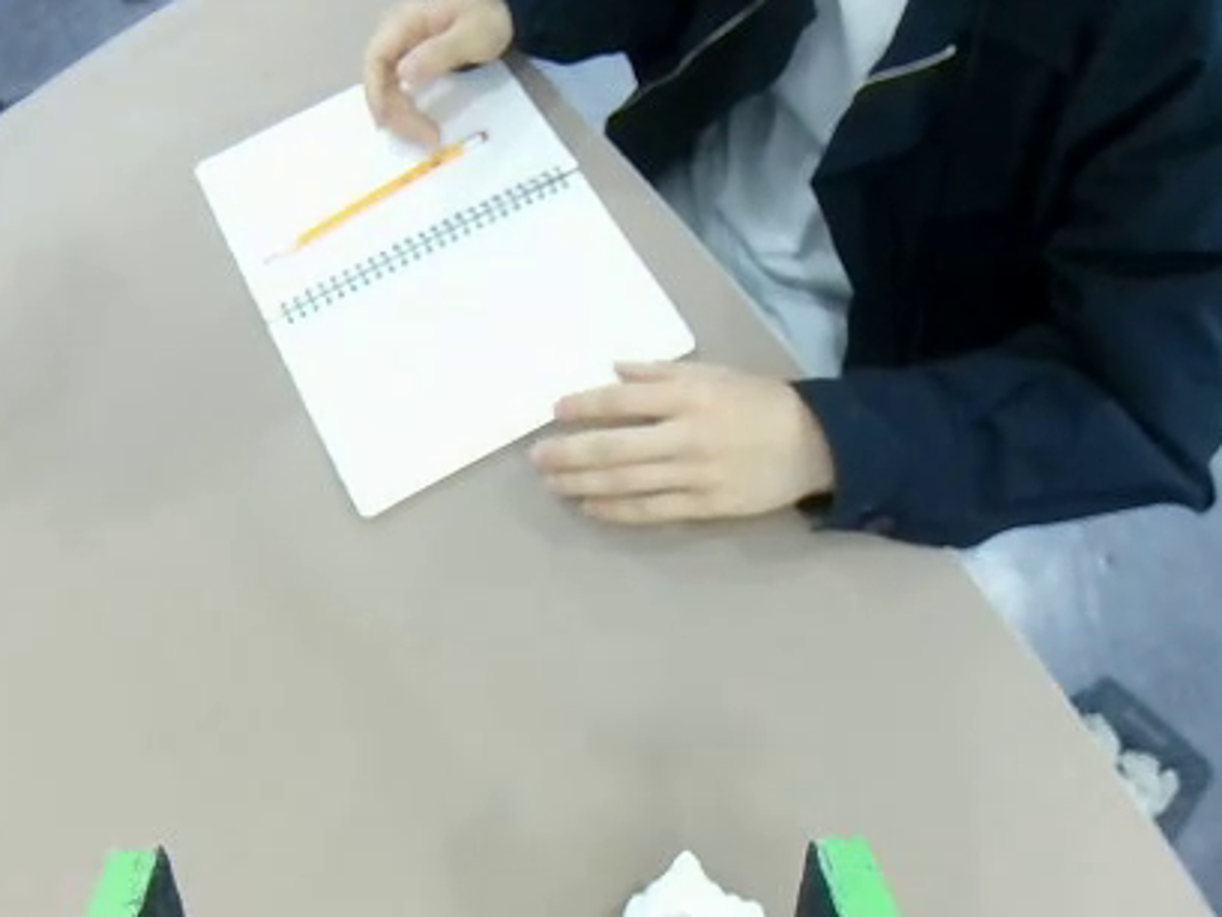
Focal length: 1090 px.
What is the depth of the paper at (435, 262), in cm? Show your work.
Actual span ≈ 20.7 cm
Opposite edges: (281, 343), (586, 184)
Span in pixels = √((586 − 281)² + (343 − 184)²) = 344 px
Distance = focal length × actual span ÷ span in pixels = 1090 × 20.7 ÷ 344 = 65.6 cm
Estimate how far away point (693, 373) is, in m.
0.544
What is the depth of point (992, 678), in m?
0.557
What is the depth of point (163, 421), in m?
0.609
